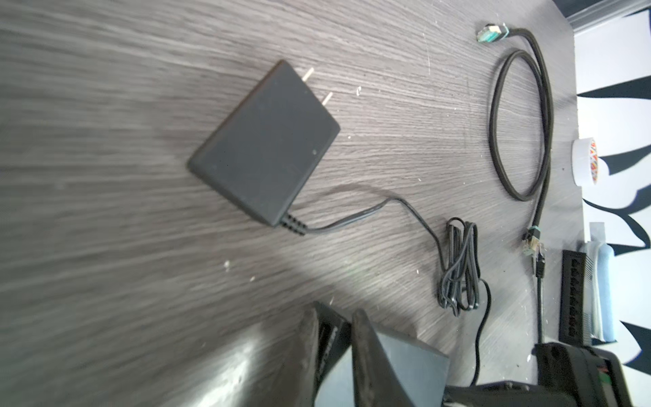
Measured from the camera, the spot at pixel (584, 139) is 45.4 centimetres away.
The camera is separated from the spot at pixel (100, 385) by 7.3 centimetres.
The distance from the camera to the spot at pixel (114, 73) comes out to 7.6 centimetres.
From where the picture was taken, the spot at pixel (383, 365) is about 6.4 centimetres away.
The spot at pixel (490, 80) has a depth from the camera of 24.5 centimetres.
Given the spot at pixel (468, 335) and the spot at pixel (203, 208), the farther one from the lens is the spot at pixel (468, 335).
